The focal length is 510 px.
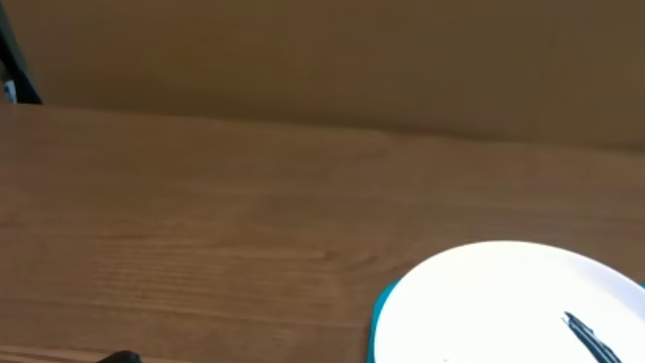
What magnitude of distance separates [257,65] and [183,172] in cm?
16.2

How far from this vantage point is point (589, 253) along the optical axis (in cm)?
39.3

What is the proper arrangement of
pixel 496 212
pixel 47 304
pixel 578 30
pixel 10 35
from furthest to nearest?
pixel 10 35 > pixel 578 30 > pixel 496 212 > pixel 47 304

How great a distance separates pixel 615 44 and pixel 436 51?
0.19 meters

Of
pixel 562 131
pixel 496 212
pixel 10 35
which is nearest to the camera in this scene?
pixel 496 212

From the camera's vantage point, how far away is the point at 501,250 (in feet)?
1.11

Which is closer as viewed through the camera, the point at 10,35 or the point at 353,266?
the point at 353,266

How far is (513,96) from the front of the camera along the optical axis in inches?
22.09

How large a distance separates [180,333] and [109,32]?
43.2cm

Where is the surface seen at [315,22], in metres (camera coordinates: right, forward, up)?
(-0.006, 0.572, 0.174)

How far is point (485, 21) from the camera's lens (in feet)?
1.73

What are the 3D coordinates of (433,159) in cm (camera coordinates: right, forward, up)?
(12.2, 55.0, 2.4)

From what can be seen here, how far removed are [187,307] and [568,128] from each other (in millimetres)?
456

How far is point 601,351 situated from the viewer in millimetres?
284

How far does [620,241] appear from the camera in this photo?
0.41 m

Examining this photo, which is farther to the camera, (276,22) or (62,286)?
(276,22)

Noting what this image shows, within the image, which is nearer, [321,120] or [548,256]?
[548,256]

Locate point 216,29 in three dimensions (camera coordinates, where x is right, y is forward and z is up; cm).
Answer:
(-11.7, 60.4, 17.2)

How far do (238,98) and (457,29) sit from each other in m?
0.27

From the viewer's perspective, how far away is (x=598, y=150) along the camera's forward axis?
1.852 ft

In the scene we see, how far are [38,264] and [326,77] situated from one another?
13.48 inches

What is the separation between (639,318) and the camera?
28.9 cm

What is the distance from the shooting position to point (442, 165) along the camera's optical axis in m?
0.54
